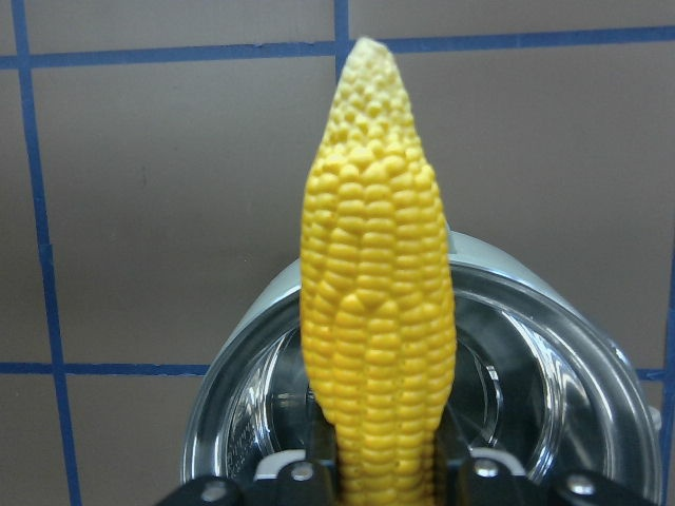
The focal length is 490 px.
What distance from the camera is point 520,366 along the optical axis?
12.26 inches

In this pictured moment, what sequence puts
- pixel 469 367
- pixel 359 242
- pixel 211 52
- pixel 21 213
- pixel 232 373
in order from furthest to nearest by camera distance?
pixel 21 213, pixel 211 52, pixel 469 367, pixel 232 373, pixel 359 242

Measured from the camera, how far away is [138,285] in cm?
37.8

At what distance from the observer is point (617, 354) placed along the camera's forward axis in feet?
0.75

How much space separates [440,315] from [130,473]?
374 millimetres

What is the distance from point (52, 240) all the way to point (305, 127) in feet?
0.71

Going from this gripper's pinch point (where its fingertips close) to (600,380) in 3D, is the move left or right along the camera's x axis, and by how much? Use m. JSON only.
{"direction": "right", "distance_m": 0.113}

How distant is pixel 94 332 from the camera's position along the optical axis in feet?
1.27

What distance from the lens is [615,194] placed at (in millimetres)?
342

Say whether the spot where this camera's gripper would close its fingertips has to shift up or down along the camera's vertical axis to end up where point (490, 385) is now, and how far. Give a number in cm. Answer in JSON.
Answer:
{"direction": "down", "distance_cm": 3.0}

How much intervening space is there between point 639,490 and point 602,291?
0.489ft

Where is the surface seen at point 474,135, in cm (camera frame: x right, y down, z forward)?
(9.3, -8.2, 34.4)

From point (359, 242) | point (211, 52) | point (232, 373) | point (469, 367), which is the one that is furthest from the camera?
point (211, 52)

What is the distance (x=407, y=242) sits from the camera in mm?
127

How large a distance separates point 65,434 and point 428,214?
405 mm

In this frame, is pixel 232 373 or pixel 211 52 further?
pixel 211 52

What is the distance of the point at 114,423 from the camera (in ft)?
1.30

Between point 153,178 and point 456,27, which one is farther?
point 153,178

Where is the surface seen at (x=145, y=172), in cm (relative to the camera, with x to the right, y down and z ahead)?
(-14.7, -6.0, 36.5)

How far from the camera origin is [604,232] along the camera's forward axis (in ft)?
1.14

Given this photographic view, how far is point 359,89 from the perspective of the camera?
0.426 feet

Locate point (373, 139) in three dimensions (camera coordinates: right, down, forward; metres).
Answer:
(0.008, -0.029, 0.127)

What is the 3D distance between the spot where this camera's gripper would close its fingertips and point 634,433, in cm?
15.5

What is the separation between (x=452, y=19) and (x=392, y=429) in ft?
0.97

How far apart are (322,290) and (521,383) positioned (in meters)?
0.23

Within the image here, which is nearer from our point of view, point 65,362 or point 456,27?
point 456,27

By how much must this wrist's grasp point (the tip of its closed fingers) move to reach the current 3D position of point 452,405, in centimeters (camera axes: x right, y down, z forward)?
(6.5, 4.8, 17.8)
